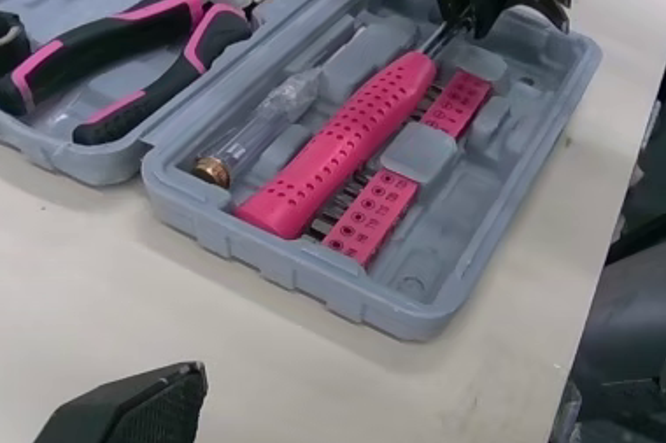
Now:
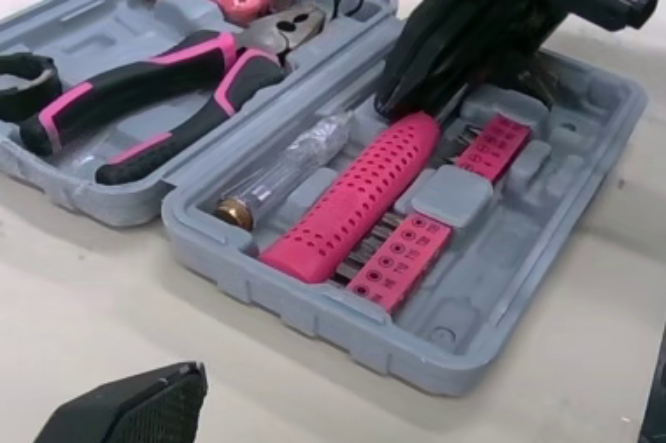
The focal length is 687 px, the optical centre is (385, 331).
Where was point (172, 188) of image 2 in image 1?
[150, 147]
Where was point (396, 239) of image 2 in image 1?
[367, 195]
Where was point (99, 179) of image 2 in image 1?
[76, 139]
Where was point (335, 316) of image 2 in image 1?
[313, 270]
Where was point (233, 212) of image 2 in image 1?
[211, 171]
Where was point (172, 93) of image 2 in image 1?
[141, 49]
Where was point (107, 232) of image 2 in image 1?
[86, 190]
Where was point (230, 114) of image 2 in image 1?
[201, 72]
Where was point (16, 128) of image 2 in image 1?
out of view
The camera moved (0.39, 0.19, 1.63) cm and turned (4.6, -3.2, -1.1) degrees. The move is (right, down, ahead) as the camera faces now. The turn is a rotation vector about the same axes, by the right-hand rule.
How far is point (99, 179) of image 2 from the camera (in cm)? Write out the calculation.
Match in image 1: (76, 139)
Lens distortion: small
With the camera's turn undone = (76, 139) rotated by (-4.6, 3.2, 1.1) degrees = (129, 196)
Shift in x = 129 - 99 = 30 px
Pixels from centre = 129 - 385 = -256 px
Depth = (focal length × move right - pixels from centre × move ahead) / shift = (687 × 0.39 - (-256) × 1.63) / 30 = (267.93 - (-417.28)) / 30 = 685.21 / 30 = 22.8 cm
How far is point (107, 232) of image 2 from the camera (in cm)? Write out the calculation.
Match in image 1: (86, 190)
Lens distortion: small
With the camera's turn undone = (86, 190) rotated by (-4.6, 3.2, 1.1) degrees = (136, 244)
Shift in x = 136 - 107 = 29 px
Pixels from centre = 136 - 385 = -249 px
Depth = (focal length × move right - pixels from centre × move ahead) / shift = (687 × 0.39 - (-249) × 1.63) / 29 = (267.93 - (-405.87)) / 29 = 673.8 / 29 = 23.2 cm
